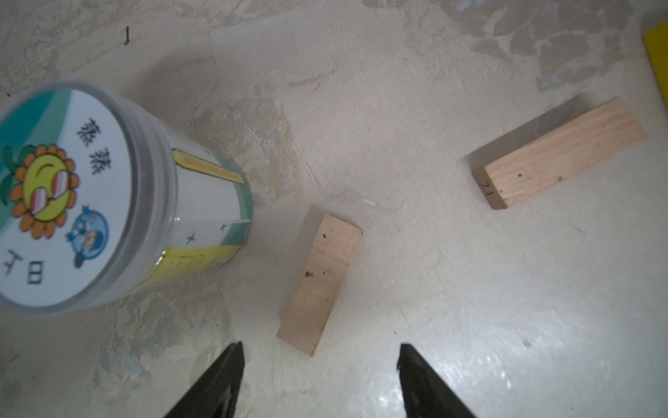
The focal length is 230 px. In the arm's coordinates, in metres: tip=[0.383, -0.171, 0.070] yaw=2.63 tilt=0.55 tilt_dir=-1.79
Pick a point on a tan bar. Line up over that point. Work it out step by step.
Tan bar: pixel (320, 284)
Where the gripper would land: (331, 299)
Gap right in the picture ≈ -0.007 m
Gap up in the picture ≈ 0.008 m
Picture right, in the arm's axes = (cos(yaw), sin(yaw)) = (cos(2.63), sin(2.63)) = (-0.872, 0.490)
Picture up, in the arm's axes = (-sin(yaw), cos(yaw)) = (-0.490, -0.872)
Move = gap right × picture right + gap up × picture up = -0.007 × (-0.872, 0.490) + 0.008 × (-0.490, -0.872) = (0.002, -0.010) m
New position = tip + move = (0.383, -0.171) + (0.002, -0.010) = (0.385, -0.181) m
Length of the move = √(0.002² + (-0.010)²) = 0.010 m
Already lined up (within 0.02 m)? 0.010 < 0.02, so yes
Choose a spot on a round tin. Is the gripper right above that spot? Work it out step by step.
Round tin: pixel (72, 195)
Where the gripper would land: (331, 299)
Gap right in the picture ≈ -0.084 m
Gap up in the picture ≈ 0.053 m
Picture right, in the arm's axes = (cos(yaw), sin(yaw)) = (cos(2.63), sin(2.63)) = (-0.872, 0.490)
Picture up, in the arm's axes = (-sin(yaw), cos(yaw)) = (-0.490, -0.872)
Move = gap right × picture right + gap up × picture up = -0.084 × (-0.872, 0.490) + 0.053 × (-0.490, -0.872) = (0.047, -0.087) m
New position = tip + move = (0.383, -0.171) + (0.047, -0.087) = (0.430, -0.258) m
Length of the move = √(0.047² + (-0.087)²) = 0.099 m
Lined up (within 0.02 m)? 0.099 ≥ 0.02, so no
